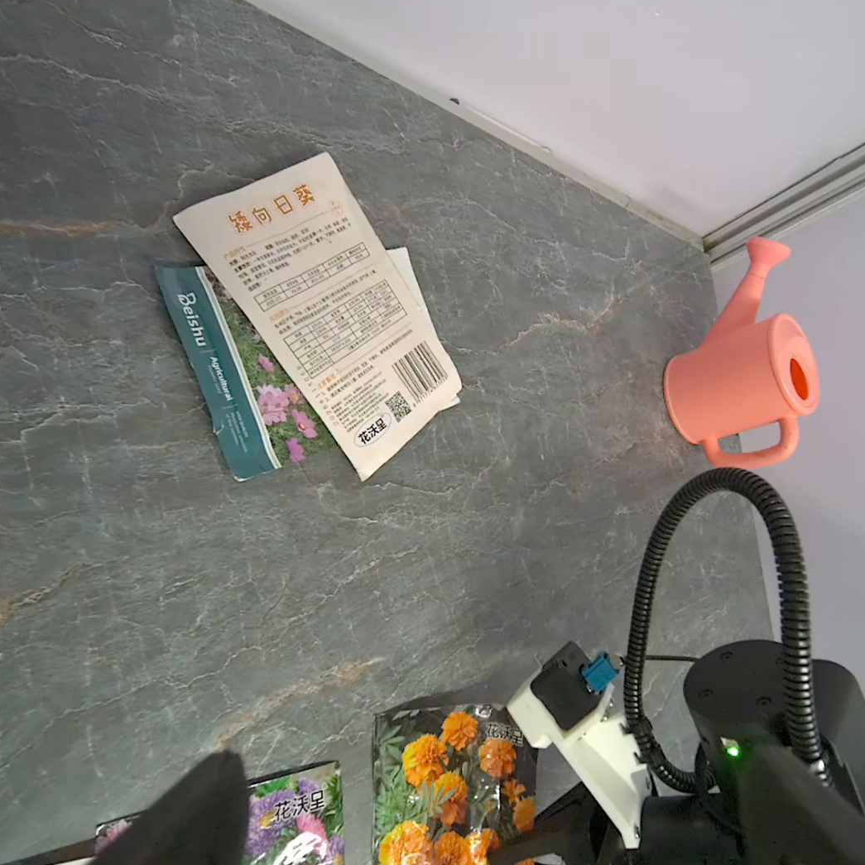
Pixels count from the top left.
My fingers vs the teal-edged packet seen at <265, 422>: how far apart, left to right? Round it.
12 cm to the left
Report the depth value at the teal-edged packet seen at <265, 422>. Round it.
32 cm
